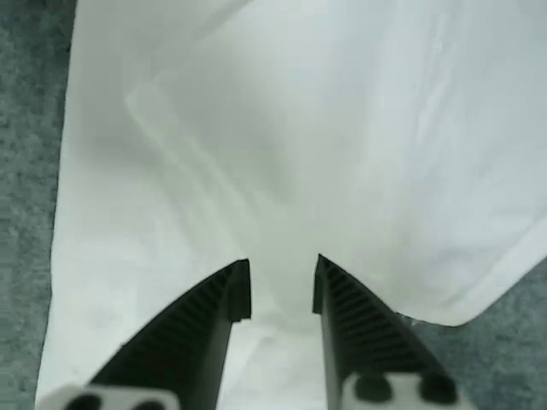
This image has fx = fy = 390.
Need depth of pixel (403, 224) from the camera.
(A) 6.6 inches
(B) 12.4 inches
A
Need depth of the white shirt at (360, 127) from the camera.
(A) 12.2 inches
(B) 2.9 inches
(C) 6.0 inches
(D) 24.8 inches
C
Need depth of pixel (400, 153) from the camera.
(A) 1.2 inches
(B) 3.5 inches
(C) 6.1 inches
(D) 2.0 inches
C
